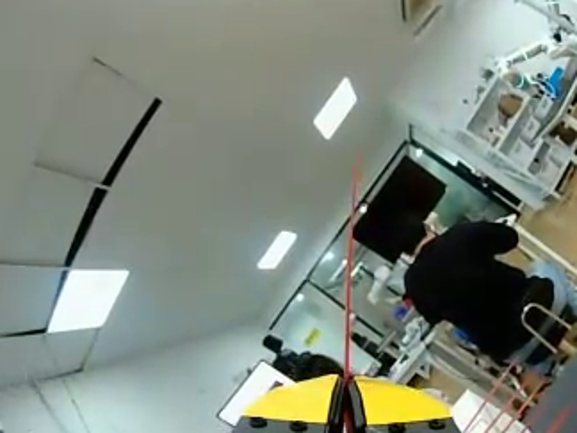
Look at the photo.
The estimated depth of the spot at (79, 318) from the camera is 96.4 inches.
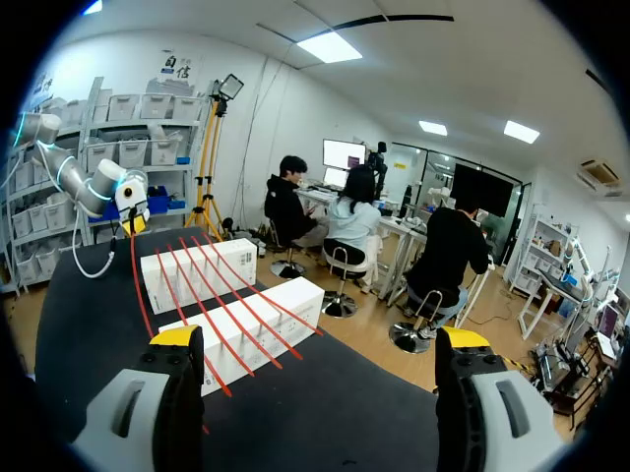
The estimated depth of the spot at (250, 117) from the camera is 90.4 inches.
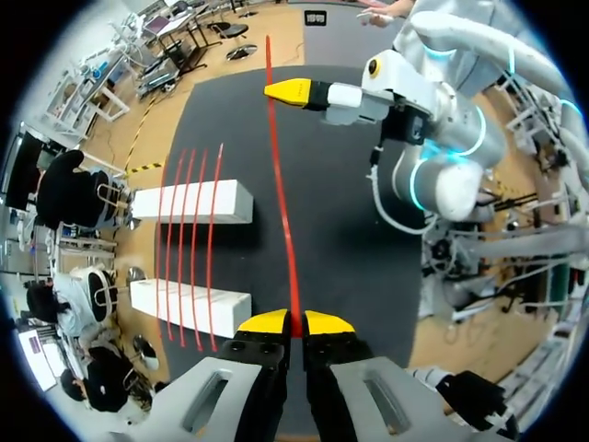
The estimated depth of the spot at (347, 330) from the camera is 3.0 inches.
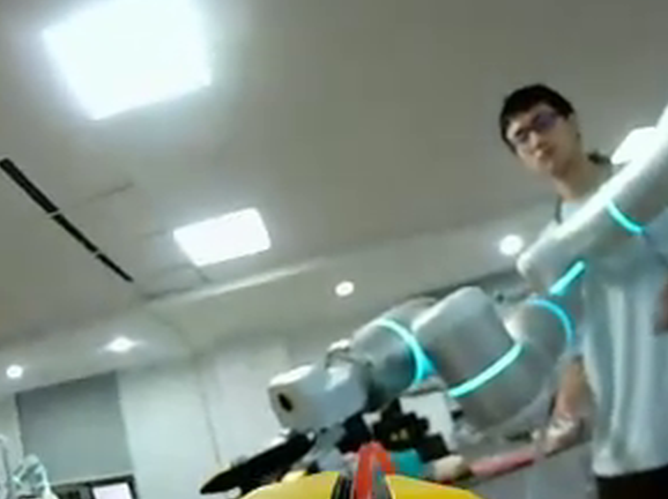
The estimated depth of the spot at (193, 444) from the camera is 196.6 inches.
